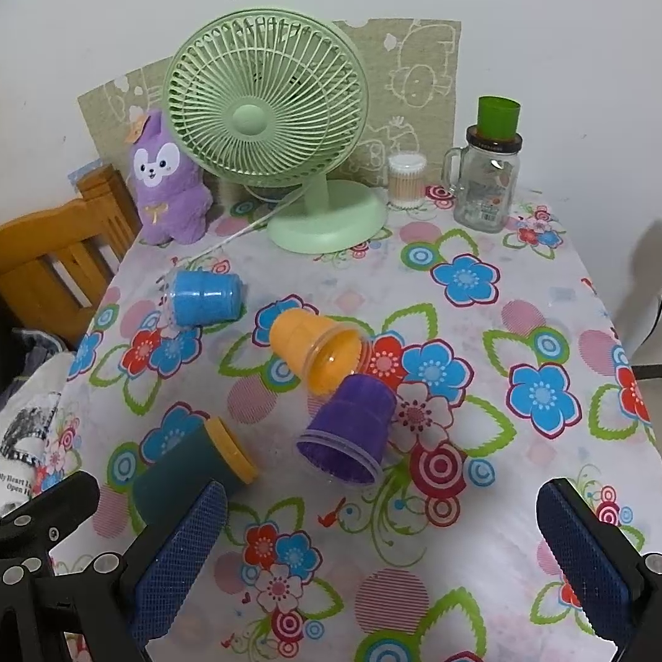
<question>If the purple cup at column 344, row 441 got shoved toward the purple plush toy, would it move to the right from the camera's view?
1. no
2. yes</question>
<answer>1</answer>
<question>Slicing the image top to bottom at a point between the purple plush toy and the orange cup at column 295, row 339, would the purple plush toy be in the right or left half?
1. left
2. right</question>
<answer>1</answer>
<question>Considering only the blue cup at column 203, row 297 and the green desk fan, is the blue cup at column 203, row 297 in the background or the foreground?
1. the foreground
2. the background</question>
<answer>2</answer>
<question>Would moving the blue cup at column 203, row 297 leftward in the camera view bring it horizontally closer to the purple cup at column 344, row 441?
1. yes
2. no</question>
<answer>2</answer>
